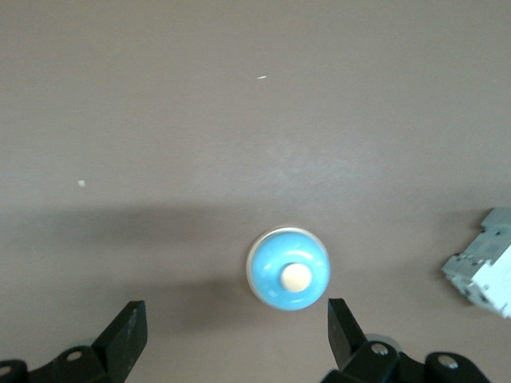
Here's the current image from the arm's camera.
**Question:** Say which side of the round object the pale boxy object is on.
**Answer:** To its right

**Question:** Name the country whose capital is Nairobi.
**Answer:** Kenya

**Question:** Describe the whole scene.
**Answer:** A plain grey-brown surface holds a shiny round blue object with a pale centre and rim. A pale, boxy device is partly cut off at the right edge, and two black gripper fingers reach in from the bottom. A few tiny white specks and soft shadows are also visible on the surface.

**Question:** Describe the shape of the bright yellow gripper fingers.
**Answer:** The gripper fingers are black, not yellow.

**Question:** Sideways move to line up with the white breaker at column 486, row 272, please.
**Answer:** Right by 18.2 cm.

